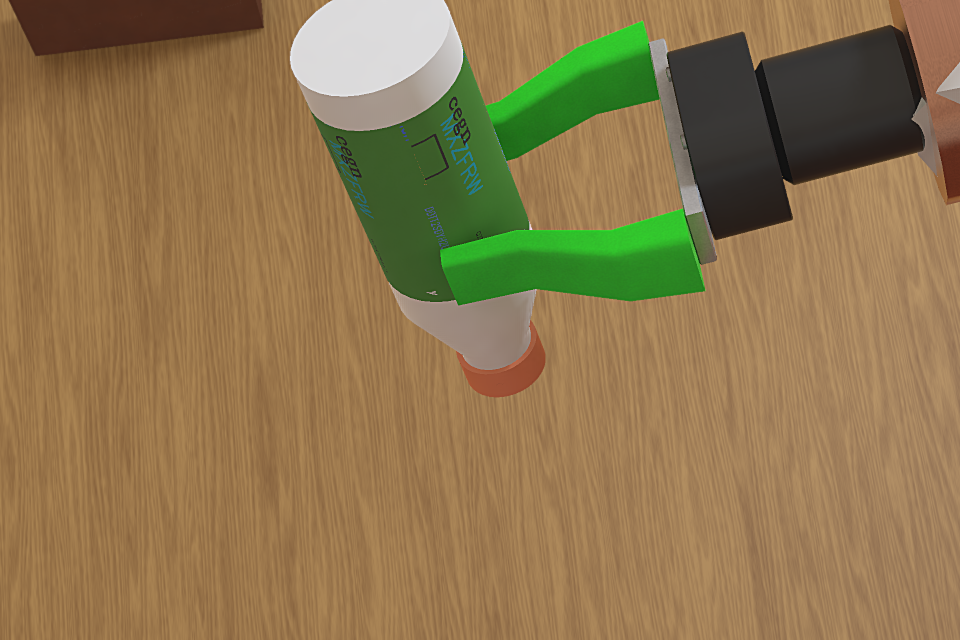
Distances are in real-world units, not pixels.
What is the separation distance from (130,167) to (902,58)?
132.4cm

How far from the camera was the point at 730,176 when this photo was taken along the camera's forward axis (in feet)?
2.510

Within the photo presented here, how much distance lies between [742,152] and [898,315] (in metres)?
1.198

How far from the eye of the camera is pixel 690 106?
2.535 feet

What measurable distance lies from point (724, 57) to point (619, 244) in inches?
3.01

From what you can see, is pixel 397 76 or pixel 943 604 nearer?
pixel 397 76

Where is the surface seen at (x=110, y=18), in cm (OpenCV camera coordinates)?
(-31.1, -25.4, 201.0)

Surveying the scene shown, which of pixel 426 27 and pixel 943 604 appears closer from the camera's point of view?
pixel 426 27

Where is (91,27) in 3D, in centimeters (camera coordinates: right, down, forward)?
(-32.9, -24.8, 202.1)

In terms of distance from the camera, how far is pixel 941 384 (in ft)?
6.259

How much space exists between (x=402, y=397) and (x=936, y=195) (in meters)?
0.471

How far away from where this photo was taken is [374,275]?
1969 millimetres

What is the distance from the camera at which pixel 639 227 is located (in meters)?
0.760

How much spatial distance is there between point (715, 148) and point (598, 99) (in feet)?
0.256

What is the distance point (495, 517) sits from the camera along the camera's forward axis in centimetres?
188.7

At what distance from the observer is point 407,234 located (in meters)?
0.779

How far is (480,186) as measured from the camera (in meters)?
0.775

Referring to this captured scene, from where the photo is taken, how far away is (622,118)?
6.591 feet

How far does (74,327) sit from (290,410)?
0.644ft

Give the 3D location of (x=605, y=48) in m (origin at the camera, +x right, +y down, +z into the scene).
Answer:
(0.043, -0.094, 0.822)
